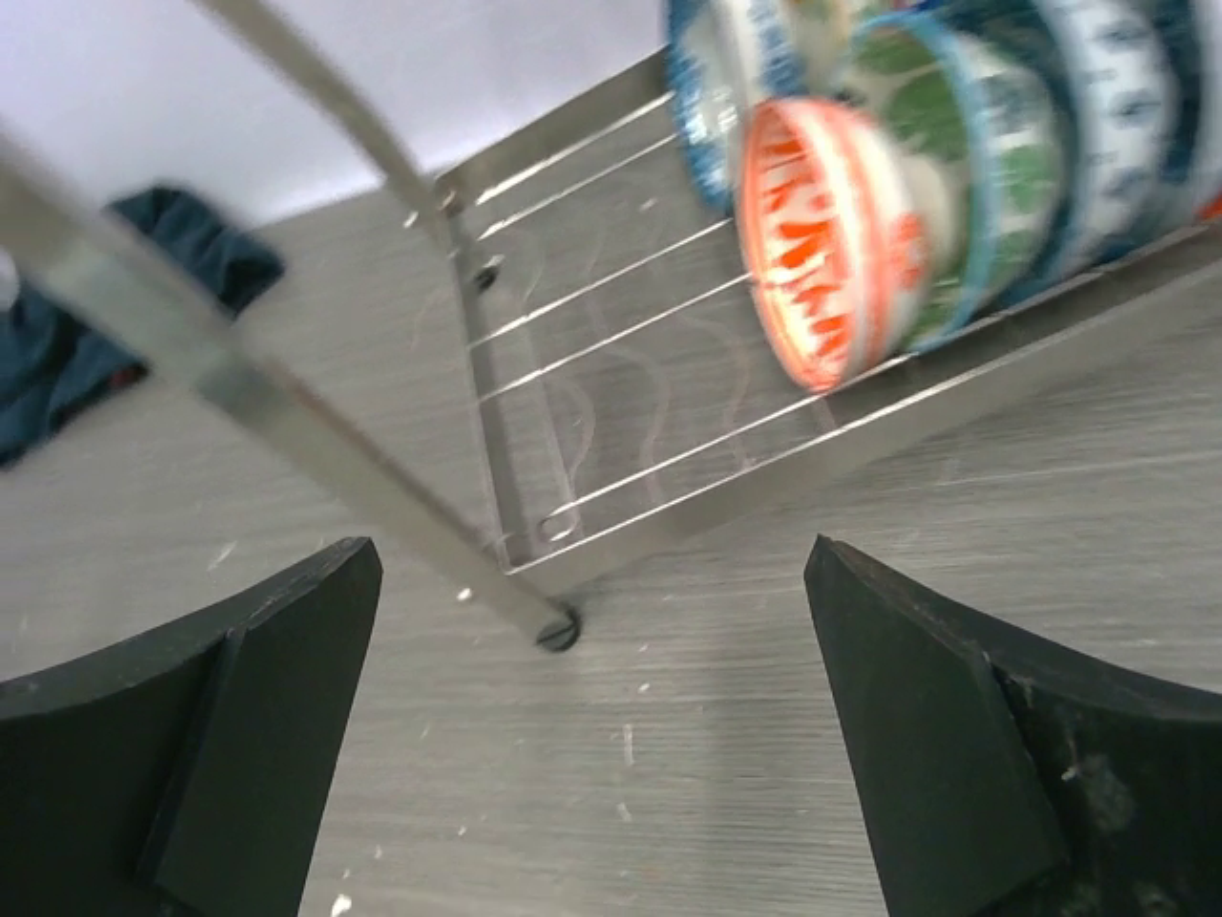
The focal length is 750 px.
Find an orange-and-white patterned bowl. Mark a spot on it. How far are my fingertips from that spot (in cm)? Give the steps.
Where the fingertips would meet: at (589, 557), depth ≈ 14.9 cm
Orange-and-white patterned bowl: at (863, 220), depth ≈ 24.3 cm
Forward = object depth − fingertip depth = 24.3 − 14.9 = 9.4 cm
Right of the fingertips ≈ 8.8 cm
Down from the fingertips ≈ -9.8 cm
Straight-line distance = √(forward² + right² + down²) = √(9.4² + 8.8² + (-9.8)²) = 16.2 cm
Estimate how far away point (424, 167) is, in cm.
62.2
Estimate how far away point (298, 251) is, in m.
0.629
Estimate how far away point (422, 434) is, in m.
0.461
